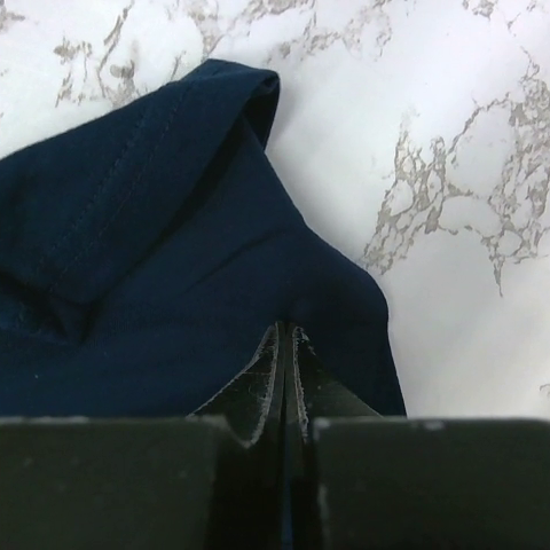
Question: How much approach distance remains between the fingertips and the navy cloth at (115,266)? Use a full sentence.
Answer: The forward distance from the fingertips along the tool axis to the navy cloth at (115,266) is 1.0 centimetres.

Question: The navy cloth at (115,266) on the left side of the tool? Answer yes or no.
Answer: yes

